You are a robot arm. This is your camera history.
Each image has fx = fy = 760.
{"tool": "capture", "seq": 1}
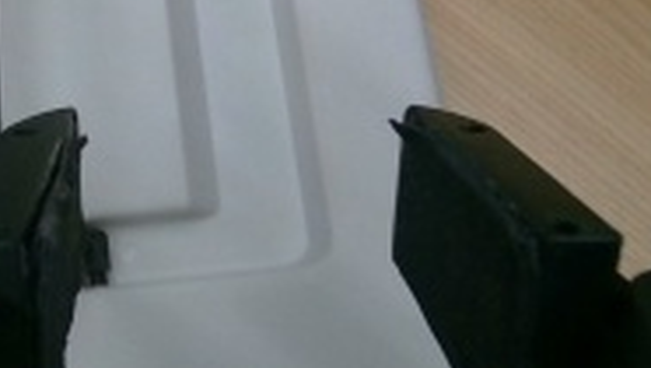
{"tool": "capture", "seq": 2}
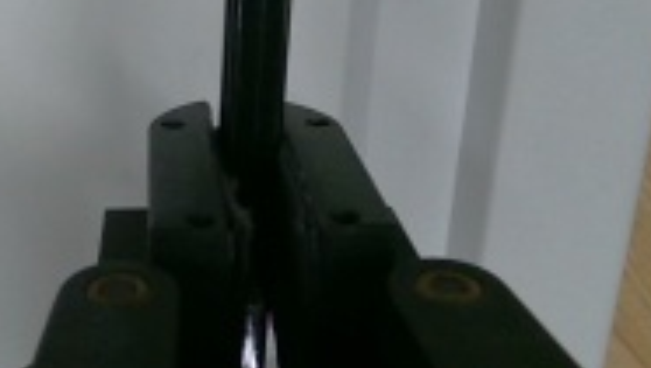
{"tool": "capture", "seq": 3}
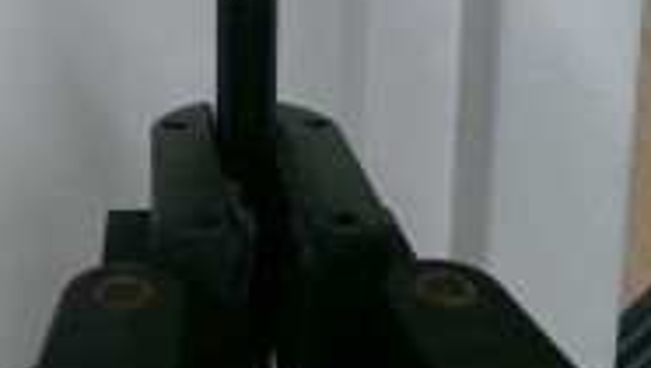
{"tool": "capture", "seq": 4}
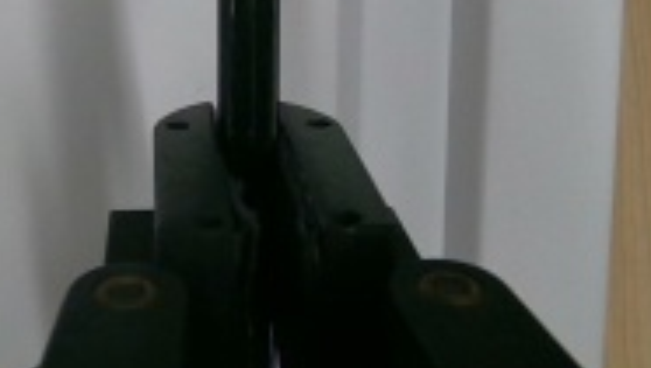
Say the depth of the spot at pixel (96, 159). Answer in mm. 262
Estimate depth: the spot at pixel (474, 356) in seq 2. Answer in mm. 67
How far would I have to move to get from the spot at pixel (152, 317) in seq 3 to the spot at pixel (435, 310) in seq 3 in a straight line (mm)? 25
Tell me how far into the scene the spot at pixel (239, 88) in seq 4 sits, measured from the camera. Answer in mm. 98
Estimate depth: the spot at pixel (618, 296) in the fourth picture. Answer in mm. 394
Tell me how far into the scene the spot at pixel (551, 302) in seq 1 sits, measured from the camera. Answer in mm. 77
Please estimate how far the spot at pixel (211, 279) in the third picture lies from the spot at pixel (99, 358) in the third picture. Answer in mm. 17
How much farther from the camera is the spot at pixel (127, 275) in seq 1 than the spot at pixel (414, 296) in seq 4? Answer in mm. 102
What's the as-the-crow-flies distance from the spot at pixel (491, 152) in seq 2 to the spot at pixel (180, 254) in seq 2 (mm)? 109
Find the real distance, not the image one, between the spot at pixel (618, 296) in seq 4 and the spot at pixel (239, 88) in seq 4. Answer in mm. 335
